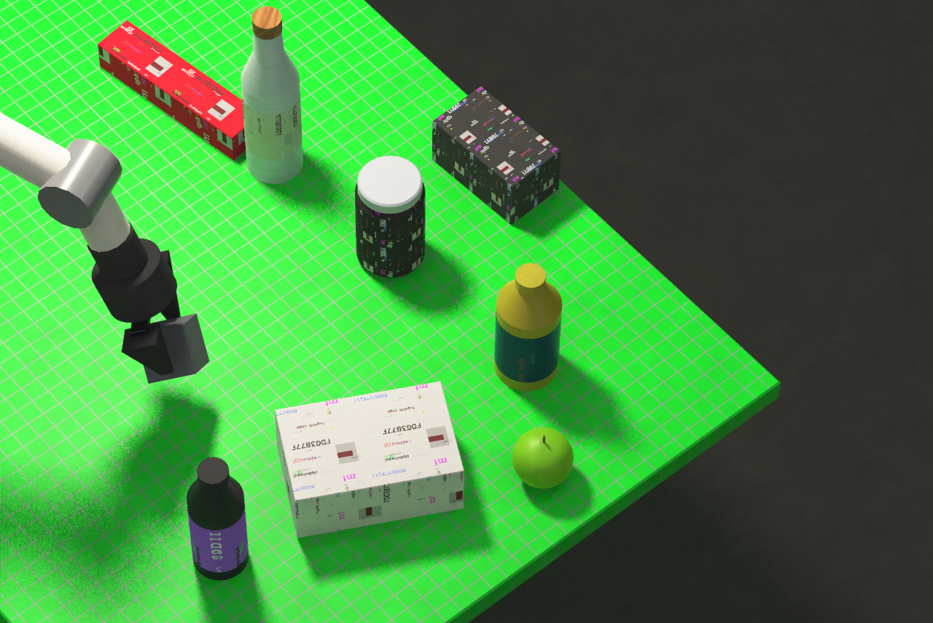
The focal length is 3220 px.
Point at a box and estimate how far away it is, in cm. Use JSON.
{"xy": [369, 459], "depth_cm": 311.1}
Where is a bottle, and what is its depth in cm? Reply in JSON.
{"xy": [271, 103], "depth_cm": 328.9}
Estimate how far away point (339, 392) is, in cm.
323.9
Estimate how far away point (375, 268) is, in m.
3.309
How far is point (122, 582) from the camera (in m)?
3.105
